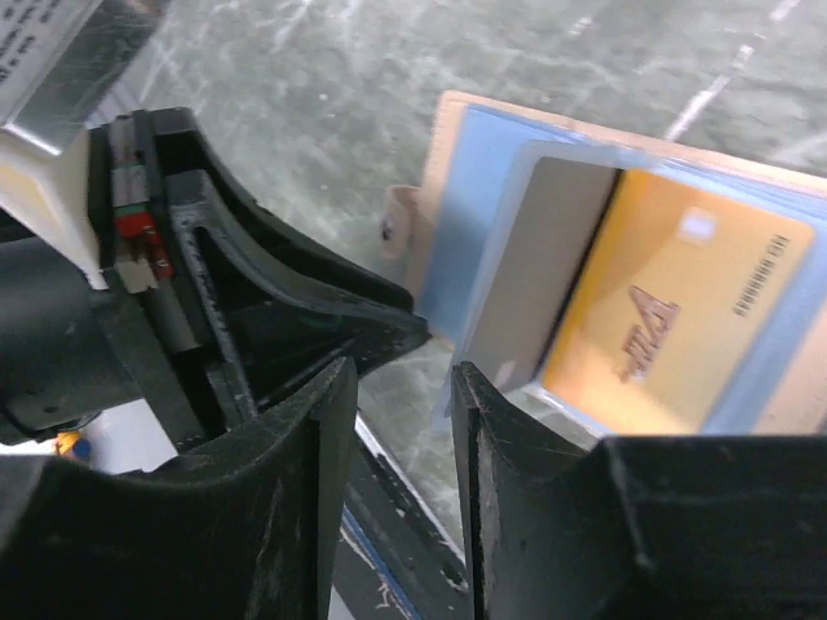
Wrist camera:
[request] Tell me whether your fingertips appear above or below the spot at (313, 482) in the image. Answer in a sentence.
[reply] In the image, the fingertips are above the spot at (313, 482).
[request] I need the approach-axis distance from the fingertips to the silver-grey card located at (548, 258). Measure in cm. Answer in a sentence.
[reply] Looking down the gripper's axis, the fingertips are behind the silver-grey card located at (548, 258) by 2.3cm.
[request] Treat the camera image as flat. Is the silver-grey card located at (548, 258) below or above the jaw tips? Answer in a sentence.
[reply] In the camera image, the silver-grey card located at (548, 258) is above the jaw tips.
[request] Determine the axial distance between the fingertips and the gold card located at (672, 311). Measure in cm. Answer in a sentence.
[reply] The approach-axis offset between the TCP and the gold card located at (672, 311) is 1.9cm.
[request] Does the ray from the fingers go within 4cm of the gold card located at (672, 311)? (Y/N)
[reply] N
